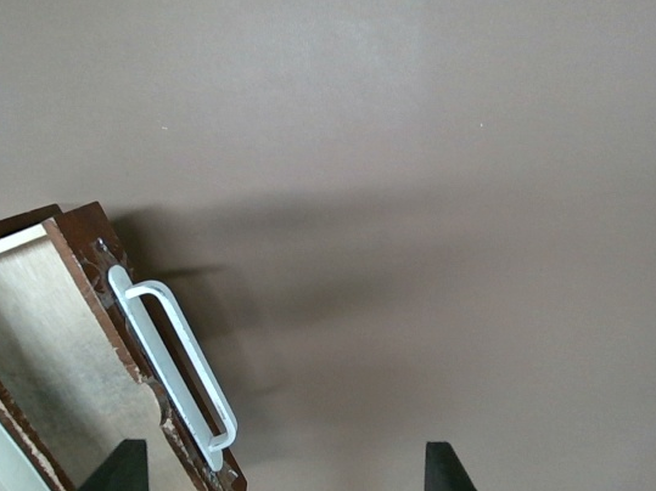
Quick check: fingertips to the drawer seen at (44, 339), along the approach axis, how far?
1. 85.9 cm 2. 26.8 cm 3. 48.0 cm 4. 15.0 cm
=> 2
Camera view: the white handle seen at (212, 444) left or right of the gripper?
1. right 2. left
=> 2
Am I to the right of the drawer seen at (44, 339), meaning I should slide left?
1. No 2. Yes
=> 2
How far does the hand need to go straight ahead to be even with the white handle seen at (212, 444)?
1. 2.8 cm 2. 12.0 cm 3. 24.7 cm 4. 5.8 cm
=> 3
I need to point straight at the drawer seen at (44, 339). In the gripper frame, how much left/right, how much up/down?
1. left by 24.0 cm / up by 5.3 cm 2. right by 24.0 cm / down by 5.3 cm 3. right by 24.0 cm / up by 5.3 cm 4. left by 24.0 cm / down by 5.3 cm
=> 4
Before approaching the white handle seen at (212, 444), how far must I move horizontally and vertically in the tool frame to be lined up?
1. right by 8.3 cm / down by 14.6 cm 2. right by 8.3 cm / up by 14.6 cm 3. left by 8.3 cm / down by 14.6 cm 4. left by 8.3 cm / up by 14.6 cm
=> 3
